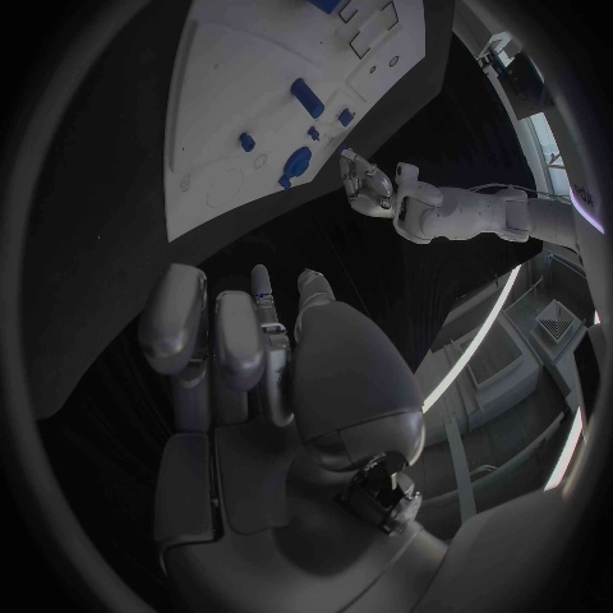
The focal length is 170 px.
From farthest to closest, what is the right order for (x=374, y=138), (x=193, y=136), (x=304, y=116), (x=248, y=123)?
(x=374, y=138), (x=304, y=116), (x=248, y=123), (x=193, y=136)

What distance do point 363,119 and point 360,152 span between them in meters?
0.232

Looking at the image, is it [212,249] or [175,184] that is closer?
[175,184]

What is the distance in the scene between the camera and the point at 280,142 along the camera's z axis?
0.195 m

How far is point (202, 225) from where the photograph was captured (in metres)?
0.248

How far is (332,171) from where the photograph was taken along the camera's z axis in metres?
0.491

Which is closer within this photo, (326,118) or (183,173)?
(183,173)

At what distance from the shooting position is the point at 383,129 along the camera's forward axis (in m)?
0.423

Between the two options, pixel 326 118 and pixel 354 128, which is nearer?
pixel 326 118

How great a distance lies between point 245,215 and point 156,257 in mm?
198

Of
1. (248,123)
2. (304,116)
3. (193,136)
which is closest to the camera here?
(193,136)

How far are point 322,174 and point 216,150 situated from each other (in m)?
0.402

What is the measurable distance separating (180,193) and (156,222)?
0.046 metres

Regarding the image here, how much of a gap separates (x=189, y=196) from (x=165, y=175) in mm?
48

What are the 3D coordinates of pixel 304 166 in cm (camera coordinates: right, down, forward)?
(0.4, -21.4, 29.1)

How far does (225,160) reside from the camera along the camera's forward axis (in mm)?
169

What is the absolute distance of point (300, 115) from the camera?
187 mm

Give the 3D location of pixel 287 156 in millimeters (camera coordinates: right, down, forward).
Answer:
(-26, -211, 260)

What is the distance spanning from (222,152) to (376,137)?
573 millimetres

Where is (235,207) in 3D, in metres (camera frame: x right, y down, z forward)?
(-0.120, -0.141, 0.277)

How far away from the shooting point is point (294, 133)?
0.215m

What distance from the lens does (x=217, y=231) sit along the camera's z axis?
0.304m

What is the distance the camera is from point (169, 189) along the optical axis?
0.135 metres
